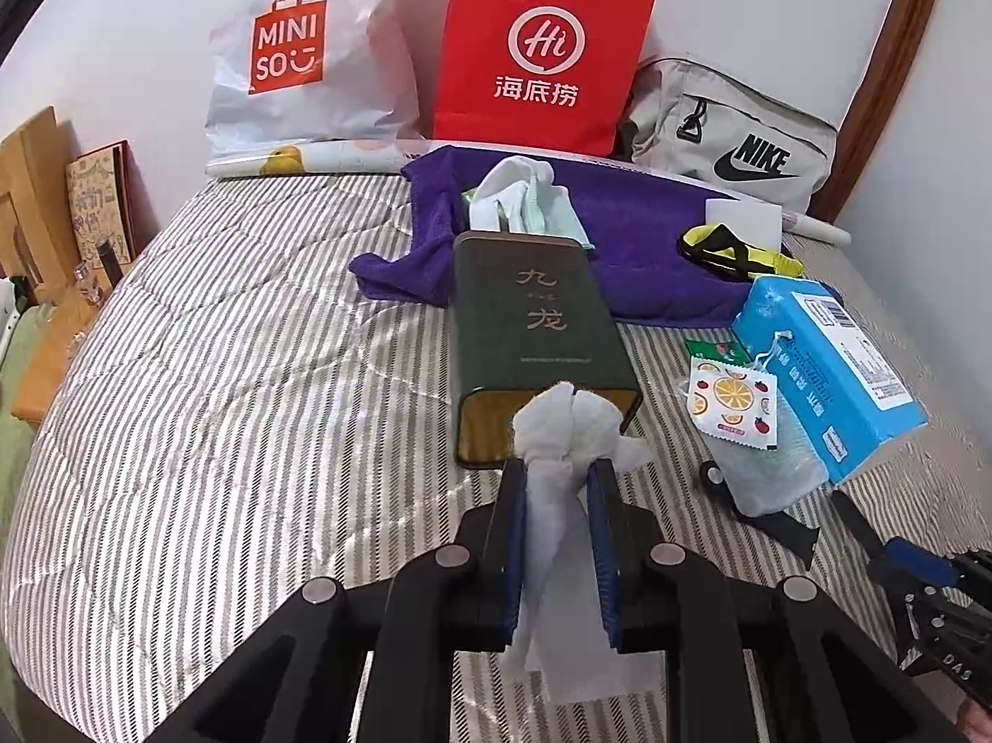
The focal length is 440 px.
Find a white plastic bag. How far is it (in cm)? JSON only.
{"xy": [309, 27], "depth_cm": 26.9}
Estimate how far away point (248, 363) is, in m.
0.215
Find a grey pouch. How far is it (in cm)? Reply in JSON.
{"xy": [741, 140], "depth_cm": 47.8}
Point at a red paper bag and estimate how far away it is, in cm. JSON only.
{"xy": [543, 48], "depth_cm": 39.1}
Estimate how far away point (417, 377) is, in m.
0.239
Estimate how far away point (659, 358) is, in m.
0.296
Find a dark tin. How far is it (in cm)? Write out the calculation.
Location: (535, 324)
Opposite edges: (449, 352), (624, 345)
Size in pixels = sqrt((624 - 449)^2 + (352 - 345)^2) = 175 px
Physical size: about 7.8 cm
Distance from the camera = focal length * physical size / size in pixels = 440 * 7.8 / 175 = 19.6 cm
